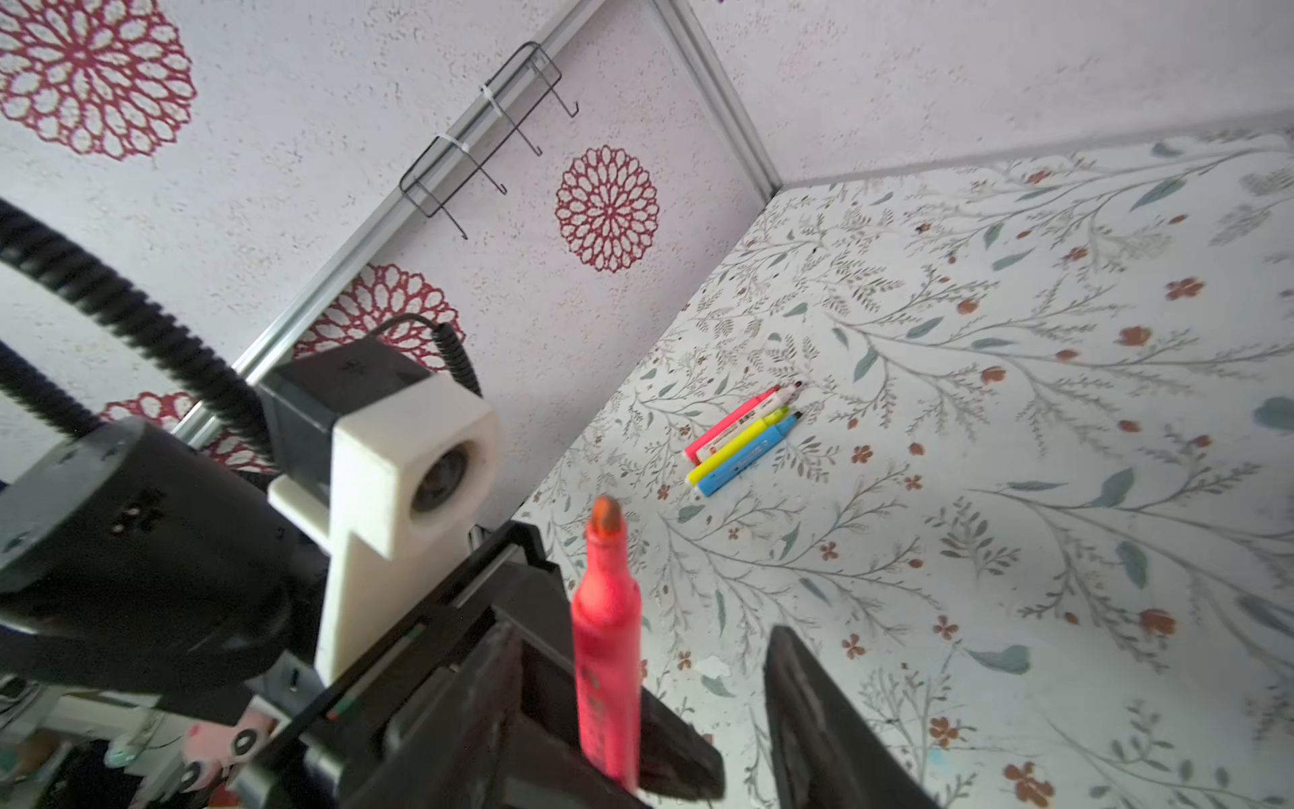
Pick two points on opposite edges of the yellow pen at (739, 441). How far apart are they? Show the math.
Real size ≈ 11.7 cm
Endpoints: (688, 480), (786, 406)
Apparent size = √((786 − 688)² + (480 − 406)²) = 123 px
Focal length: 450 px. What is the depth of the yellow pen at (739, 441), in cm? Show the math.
Distance from the camera = focal length × real size / apparent size = 450 × 11.7 / 123 = 42.8 cm
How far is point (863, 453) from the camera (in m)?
0.364
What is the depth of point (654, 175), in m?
0.715
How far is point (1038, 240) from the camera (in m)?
0.372
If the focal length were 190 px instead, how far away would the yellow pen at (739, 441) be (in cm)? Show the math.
Distance from the camera = focal length × real size / apparent size = 190 × 11.7 / 123 = 18.1 cm
